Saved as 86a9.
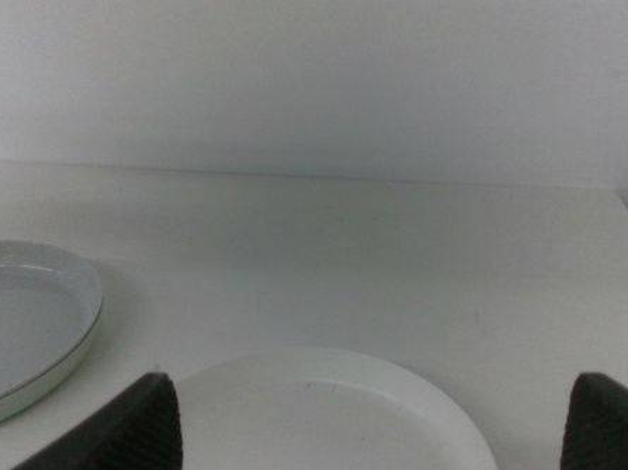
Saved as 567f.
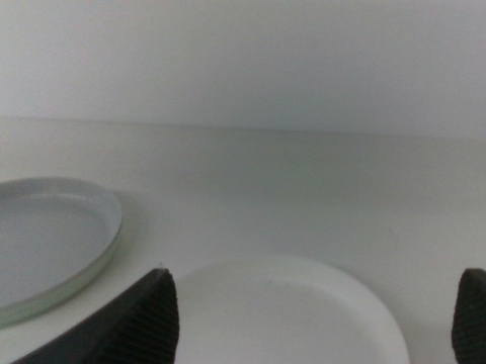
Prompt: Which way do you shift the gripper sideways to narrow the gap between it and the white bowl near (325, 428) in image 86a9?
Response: Left.

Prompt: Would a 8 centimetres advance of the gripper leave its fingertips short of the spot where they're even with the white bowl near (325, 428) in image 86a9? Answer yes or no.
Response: Yes.

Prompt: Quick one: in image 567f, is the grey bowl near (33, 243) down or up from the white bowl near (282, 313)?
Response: Up.

